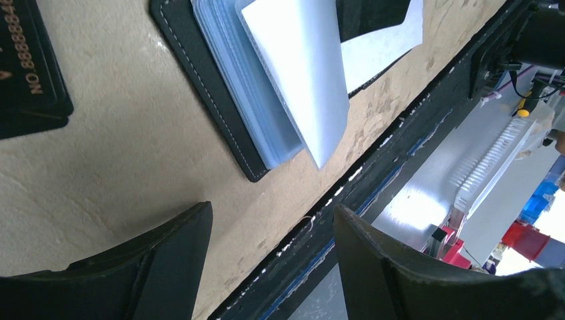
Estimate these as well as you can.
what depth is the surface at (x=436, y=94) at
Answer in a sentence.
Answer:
I'd say 29.9 cm.
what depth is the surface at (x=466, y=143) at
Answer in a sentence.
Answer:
I'd say 48.6 cm.
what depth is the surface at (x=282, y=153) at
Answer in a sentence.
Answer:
I'd say 16.3 cm.
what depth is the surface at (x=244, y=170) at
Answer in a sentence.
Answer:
I'd say 15.8 cm.
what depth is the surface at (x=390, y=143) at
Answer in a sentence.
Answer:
I'd say 28.0 cm.
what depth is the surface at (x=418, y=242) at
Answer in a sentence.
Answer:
I'd say 62.9 cm.
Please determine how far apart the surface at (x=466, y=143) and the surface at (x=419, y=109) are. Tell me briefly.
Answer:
About 26.4 cm, straight-line.
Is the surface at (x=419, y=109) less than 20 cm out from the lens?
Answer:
No.
